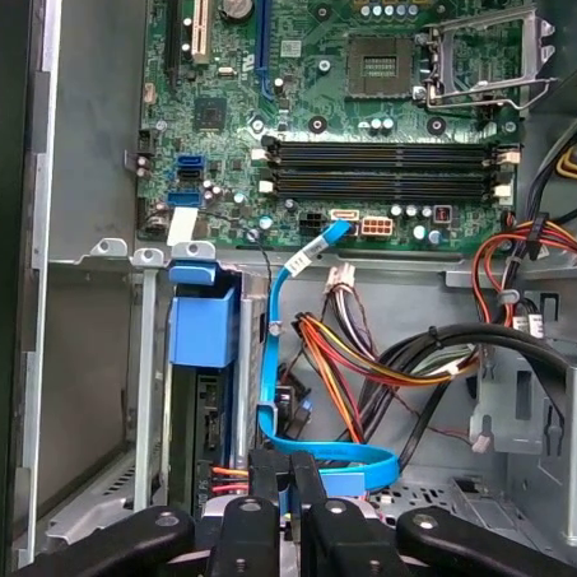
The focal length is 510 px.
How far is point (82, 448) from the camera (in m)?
0.273
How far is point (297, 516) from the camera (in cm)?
12.3
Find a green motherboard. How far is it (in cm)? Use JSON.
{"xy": [288, 117], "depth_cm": 33.4}
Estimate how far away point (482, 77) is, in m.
0.316
